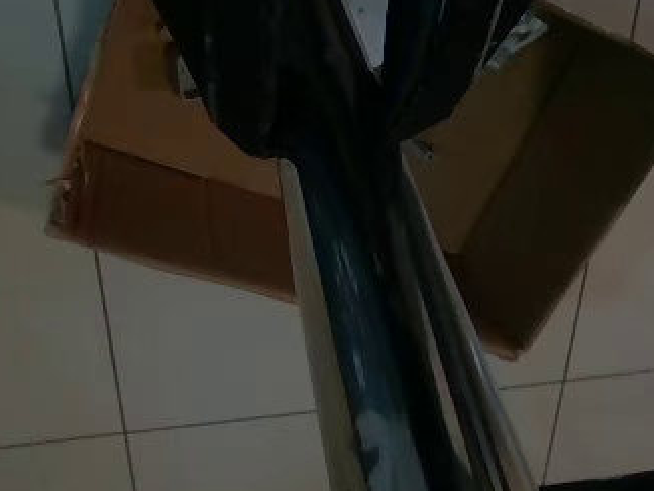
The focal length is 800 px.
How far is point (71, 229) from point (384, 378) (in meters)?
0.523

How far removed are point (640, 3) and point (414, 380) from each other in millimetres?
771

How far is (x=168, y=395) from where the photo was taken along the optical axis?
2.881 feet

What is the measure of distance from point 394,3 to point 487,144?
71.3 cm

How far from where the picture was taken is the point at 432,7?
8.2cm

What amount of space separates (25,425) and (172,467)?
0.586 feet

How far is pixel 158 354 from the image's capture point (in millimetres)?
850

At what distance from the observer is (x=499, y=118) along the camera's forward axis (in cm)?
78.0

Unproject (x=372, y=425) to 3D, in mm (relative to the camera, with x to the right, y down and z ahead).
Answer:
(5, 19, 88)

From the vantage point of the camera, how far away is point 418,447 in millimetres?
85

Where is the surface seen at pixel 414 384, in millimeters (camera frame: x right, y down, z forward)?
(9, 15, 89)

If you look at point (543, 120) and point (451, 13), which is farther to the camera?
point (543, 120)

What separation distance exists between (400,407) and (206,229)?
59.7 cm

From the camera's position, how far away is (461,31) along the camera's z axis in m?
0.085

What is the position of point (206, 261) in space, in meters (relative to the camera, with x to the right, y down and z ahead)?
(-0.097, 0.012, 0.627)

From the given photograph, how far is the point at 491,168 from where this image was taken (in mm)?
806

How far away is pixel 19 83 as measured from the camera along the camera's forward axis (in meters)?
0.683

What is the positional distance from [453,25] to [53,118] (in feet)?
2.239

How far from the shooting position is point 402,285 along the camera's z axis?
0.307 ft
